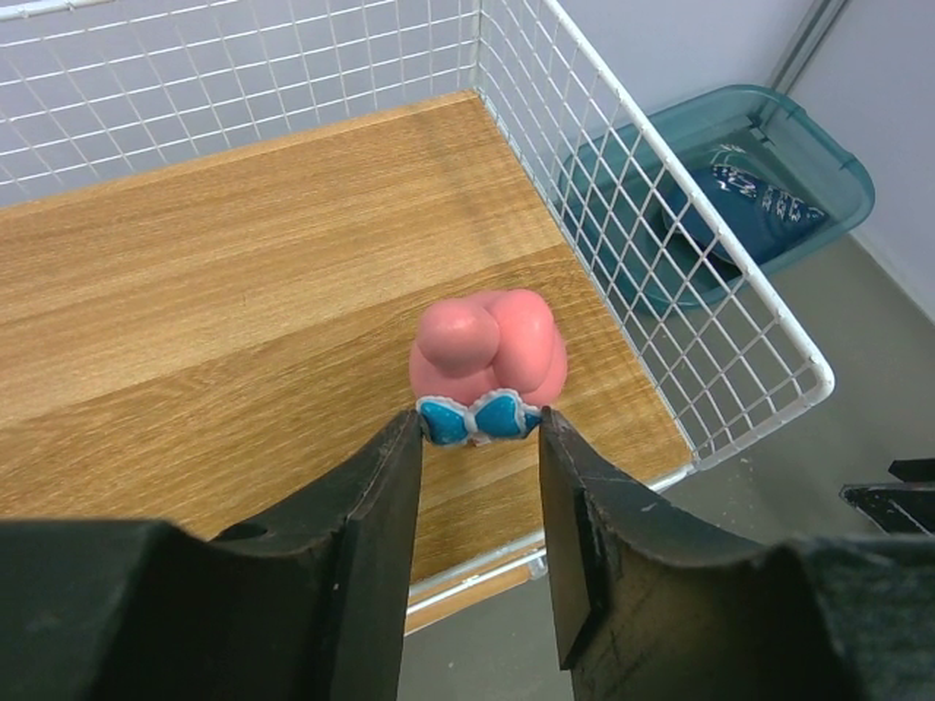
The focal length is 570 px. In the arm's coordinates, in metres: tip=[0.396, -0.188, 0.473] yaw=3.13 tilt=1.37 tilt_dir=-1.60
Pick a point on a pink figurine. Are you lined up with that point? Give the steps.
Pink figurine: pixel (488, 361)
Spot straight below the gripper: (478, 424)
Gap right in the picture ≈ 0.002 m
Gap up in the picture ≈ 0.011 m
Picture right, in the arm's axes = (cos(yaw), sin(yaw)) = (cos(3.13), sin(3.13)) = (-1.000, 0.012)
Picture up, in the arm's axes = (-sin(yaw), cos(yaw)) = (-0.012, -1.000)
Move = gap right × picture right + gap up × picture up = 0.002 × (-1.000, 0.012) + 0.011 × (-0.012, -1.000) = (-0.002, -0.011) m
Goal = tip + move = (0.396, -0.188) + (-0.002, -0.011) = (0.394, -0.199) m
Length of the move = √((-0.002)² + (-0.011)²) = 0.011 m
Lined up (within 0.02 m)? 0.011 < 0.02, so yes
